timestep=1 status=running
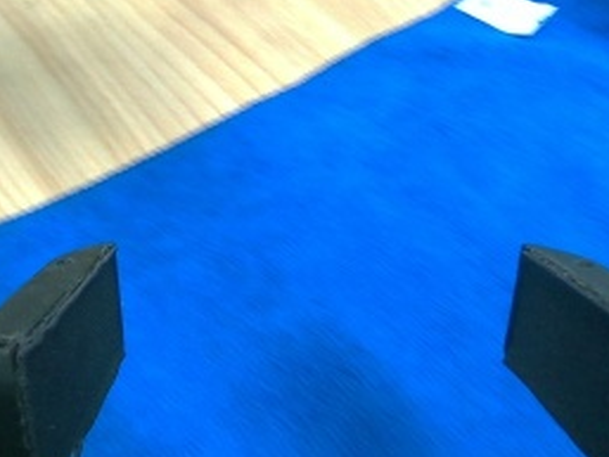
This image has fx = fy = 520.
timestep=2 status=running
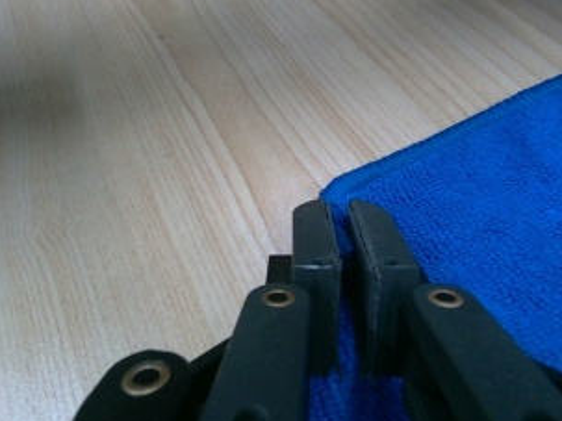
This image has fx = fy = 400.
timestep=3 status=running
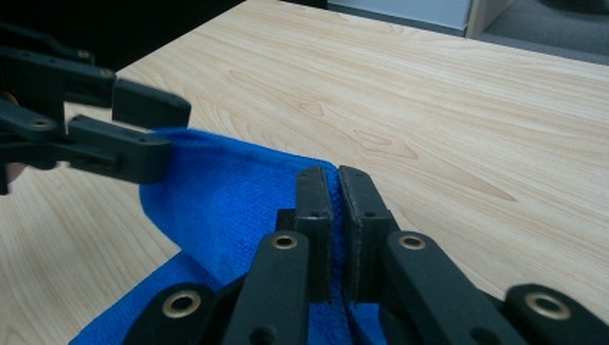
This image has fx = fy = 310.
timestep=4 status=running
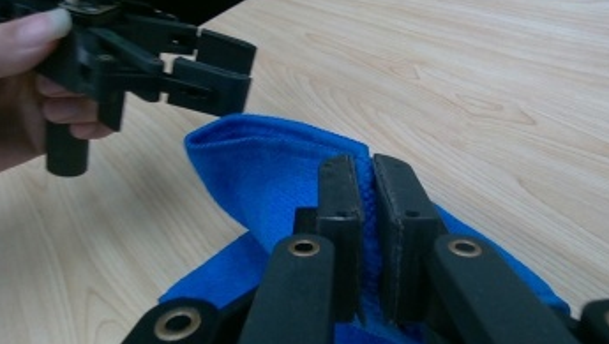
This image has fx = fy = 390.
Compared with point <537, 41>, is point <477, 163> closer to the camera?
yes

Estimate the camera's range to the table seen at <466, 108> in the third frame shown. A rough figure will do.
around 11 inches

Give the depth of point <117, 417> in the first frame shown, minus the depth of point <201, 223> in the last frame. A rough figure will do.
-5 inches

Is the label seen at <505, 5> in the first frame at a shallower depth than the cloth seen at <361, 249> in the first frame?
no

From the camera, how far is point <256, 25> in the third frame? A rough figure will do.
around 18 inches

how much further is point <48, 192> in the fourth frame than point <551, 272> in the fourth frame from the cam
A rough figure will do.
around 6 inches

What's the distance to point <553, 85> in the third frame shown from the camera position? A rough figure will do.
around 11 inches

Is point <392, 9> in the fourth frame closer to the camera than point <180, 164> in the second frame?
no

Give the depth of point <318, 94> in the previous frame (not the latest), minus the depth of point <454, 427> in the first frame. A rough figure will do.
7 inches

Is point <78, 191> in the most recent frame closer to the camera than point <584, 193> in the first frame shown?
no

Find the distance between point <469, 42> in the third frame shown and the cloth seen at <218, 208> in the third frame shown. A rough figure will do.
around 13 inches

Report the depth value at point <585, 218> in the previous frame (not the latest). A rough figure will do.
around 8 inches

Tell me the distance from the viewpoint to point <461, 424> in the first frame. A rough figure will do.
around 6 inches

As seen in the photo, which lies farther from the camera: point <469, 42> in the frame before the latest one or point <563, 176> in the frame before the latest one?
point <469, 42> in the frame before the latest one

